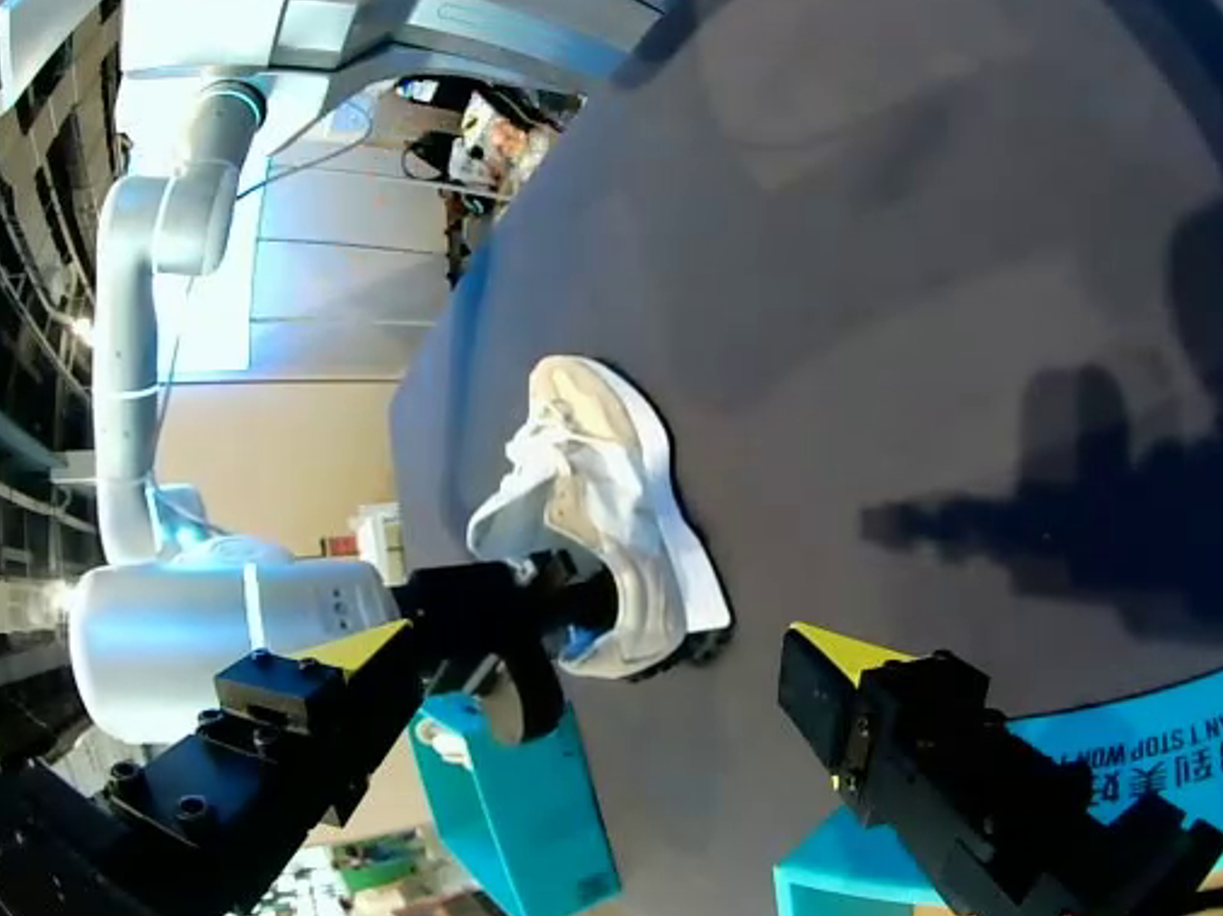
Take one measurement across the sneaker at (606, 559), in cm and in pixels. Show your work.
True span ≈ 21.6 cm
Opposite edges: (528, 417), (662, 661)
Apparent span = √((662 − 528)² + (661 − 417)²) = 278 px
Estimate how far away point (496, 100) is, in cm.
198.0
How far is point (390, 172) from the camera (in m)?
2.577
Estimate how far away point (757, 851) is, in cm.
32.2
